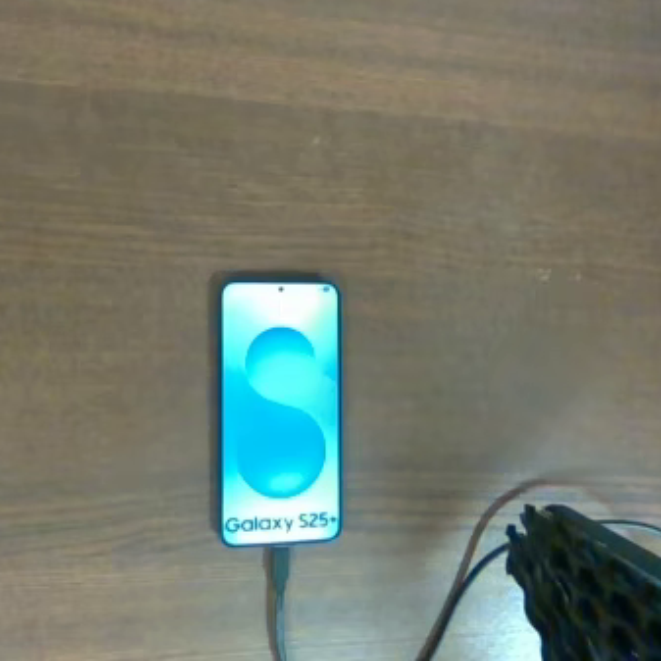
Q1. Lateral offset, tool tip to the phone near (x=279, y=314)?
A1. 2.5 cm right.

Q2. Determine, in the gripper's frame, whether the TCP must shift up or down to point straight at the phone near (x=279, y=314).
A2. Down.

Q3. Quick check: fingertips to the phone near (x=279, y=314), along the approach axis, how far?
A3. 27.6 cm.

